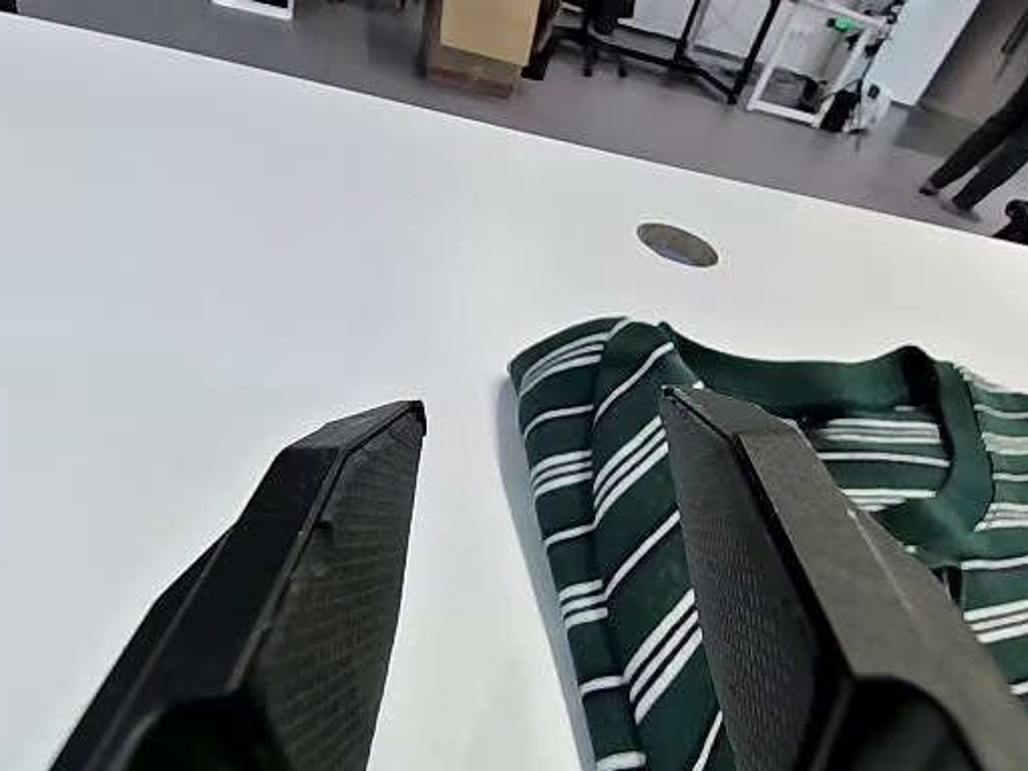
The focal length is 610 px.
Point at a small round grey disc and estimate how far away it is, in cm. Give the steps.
Pixel: (668, 242)
Opposite edges: (639, 232), (717, 258)
Span in the image = sqrt((717 - 639)^2 + (258 - 232)^2) = 82 px
Physical span: about 5.7 cm
Distance from the camera = focal length * physical span / span in the image = 610 * 5.7 / 82 = 42.4 cm
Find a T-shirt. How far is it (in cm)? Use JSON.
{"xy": [986, 476], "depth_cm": 26.3}
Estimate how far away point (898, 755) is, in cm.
5.3
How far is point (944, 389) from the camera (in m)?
0.286
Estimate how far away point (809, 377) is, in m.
0.276
